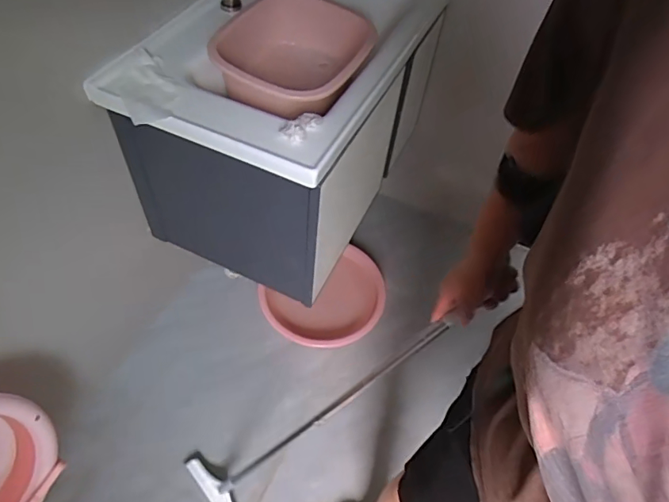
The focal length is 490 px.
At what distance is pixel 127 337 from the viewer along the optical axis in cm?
129.9

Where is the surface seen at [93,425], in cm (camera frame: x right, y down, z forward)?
(-60.6, 43.8, 120.7)

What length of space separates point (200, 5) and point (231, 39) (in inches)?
5.50

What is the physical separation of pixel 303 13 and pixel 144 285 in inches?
31.76

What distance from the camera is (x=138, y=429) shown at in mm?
1242

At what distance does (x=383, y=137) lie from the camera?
1230 millimetres

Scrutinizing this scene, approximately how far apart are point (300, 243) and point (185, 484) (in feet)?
2.175

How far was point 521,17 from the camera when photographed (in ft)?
4.985

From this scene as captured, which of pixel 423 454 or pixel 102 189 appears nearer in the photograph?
pixel 423 454

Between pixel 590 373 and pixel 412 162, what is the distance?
152.8 cm

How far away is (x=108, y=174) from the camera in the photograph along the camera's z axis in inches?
41.33

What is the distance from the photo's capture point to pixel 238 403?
134.8cm

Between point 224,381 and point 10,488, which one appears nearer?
point 10,488

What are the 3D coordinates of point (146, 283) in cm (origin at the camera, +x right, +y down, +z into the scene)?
(-51.3, 8.8, 130.0)

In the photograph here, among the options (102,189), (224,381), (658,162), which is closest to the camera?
(658,162)

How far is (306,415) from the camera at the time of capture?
4.445ft

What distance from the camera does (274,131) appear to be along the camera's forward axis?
837 mm

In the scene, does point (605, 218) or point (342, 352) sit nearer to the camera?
point (605, 218)

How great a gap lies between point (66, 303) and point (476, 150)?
4.672 feet

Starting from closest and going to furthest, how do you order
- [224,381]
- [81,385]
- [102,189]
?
[102,189] → [81,385] → [224,381]

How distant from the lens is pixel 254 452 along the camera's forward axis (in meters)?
1.280

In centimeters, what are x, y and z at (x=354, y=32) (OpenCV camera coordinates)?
(4.9, -55.5, 122.2)

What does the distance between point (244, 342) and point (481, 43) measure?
1.144 m
